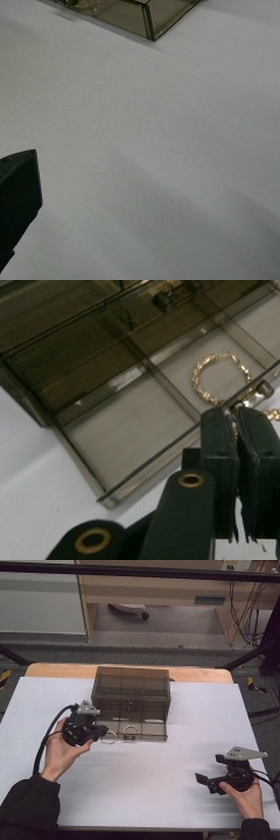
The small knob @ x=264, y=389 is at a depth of 7.6 inches.
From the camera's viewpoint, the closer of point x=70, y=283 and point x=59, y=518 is point x=70, y=283.
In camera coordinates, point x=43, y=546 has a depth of 7.4 inches.
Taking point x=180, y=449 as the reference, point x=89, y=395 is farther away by 1.4 inches.
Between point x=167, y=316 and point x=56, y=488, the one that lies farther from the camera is point x=167, y=316.
